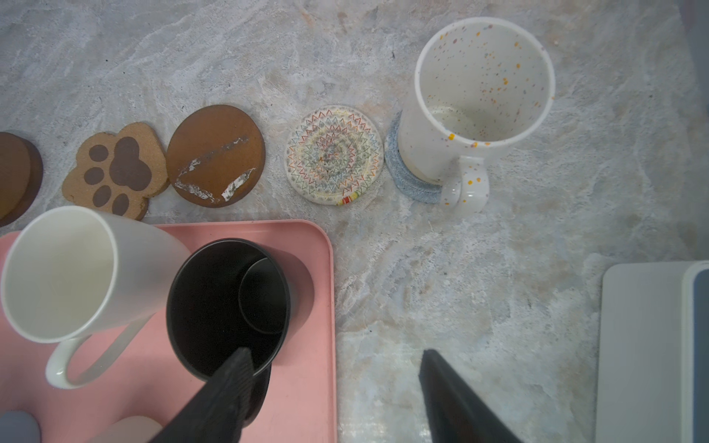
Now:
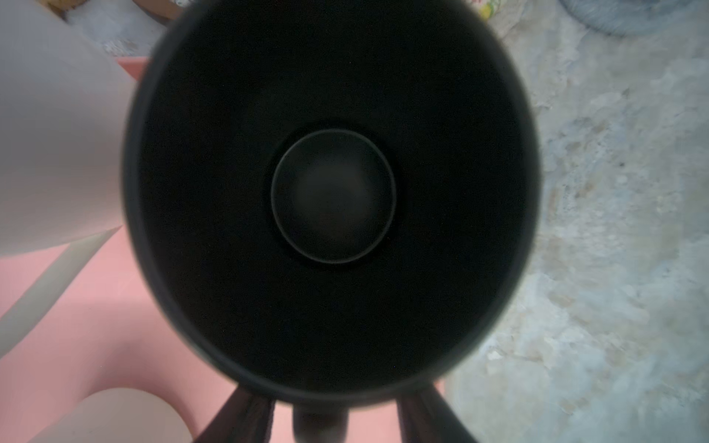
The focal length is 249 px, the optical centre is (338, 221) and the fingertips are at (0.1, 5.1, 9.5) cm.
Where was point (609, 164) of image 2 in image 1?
[437, 273]
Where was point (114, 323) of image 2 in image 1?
[141, 371]
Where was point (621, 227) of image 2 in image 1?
[451, 313]
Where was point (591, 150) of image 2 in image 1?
[425, 265]
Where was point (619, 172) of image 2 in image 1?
[444, 278]
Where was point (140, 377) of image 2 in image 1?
[148, 408]
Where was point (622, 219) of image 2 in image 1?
[451, 308]
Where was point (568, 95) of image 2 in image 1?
[407, 234]
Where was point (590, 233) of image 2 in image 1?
[432, 316]
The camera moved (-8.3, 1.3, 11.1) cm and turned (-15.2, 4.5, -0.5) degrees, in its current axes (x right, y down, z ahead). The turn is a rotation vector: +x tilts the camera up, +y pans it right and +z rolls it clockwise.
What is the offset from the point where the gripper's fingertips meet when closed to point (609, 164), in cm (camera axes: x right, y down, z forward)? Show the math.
Match in image 1: (437, 273)
Lens distortion: small
Without the rotation = (437, 273) rotated by (15.2, -4.5, 0.5) degrees = (413, 206)
Shift in x = 413 - 609 = -196 px
Pixels from centre = 413 - 338 = 75 px
Depth = (focal length * move right - pixels from centre * move ahead) / shift = (249 * (-8.3) - 75 * 11.1) / (-196) = (-2066.7 - 832.5) / (-196) = -2899.2 / (-196) = 14.8 cm
Right of the camera ≈ 16.2 cm
Down from the camera ≈ -3.2 cm
Offset = (right, down, depth) - fingertips = (16.2, -3.2, 14.8) - (0.1, 5.1, 9.5) = (16.1, -8.3, 5.3) cm
If I closed now, would that point be between the fingertips? no
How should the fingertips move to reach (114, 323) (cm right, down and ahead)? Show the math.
Match in image 1: (141, 371)
Lens distortion: small, but non-square pixels can throw off triangulation
Depth by eye ≈ 15.5 cm
Right of the camera ≈ -14.0 cm
Down from the camera ≈ 5.9 cm
Offset = (right, down, depth) - fingertips = (-14.0, 5.9, 15.5) - (0.1, 5.1, 9.5) = (-14.1, 0.8, 6.0) cm
If I closed now, would that point be between the fingertips? no
